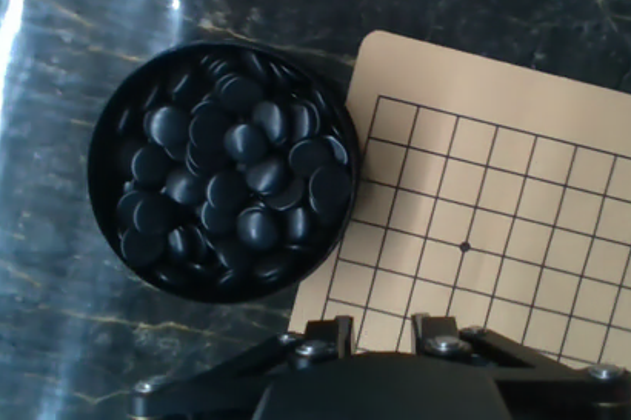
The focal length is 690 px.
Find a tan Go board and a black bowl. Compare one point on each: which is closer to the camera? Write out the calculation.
Tan Go board: at (577, 206), depth: about 39.0 cm
Black bowl: at (222, 205), depth: about 34.3 cm
Depths: 34.3 < 39.0
Closer to the camera: black bowl
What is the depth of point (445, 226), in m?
0.39
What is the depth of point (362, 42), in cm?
38.1
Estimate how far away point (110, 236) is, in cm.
33.6
